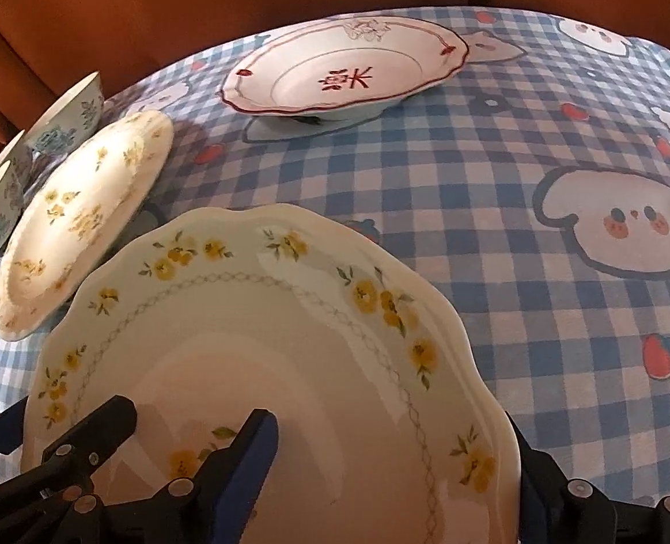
> What's the as-the-crow-flies distance from the spot at pixel [514, 34] to the spot at pixel [335, 425], in centimeters? Digits only.
39.5
> What's the as-the-crow-flies distance from the spot at pixel [201, 293] to the spot at pixel [293, 436], in centimeters? Digits only.
6.9
> What's the as-the-crow-flies distance from the spot at pixel [273, 444] to the spot at pixel [413, 60], in centimeters? Digits only.
27.2
> Which has the larger depth value, the spot at pixel [102, 259] or the spot at pixel [413, 60]?
spot at pixel [413, 60]
> If I'm looking through this camera, how far away is the spot at pixel [293, 436], in centimeters? Digits only.
11.4
> In this image, which is closer: the spot at pixel [335, 425] or the spot at pixel [514, 34]?
spot at pixel [335, 425]
> Depth estimate for the spot at pixel [201, 293], please. In centimeters, please. Digits only.
14.2
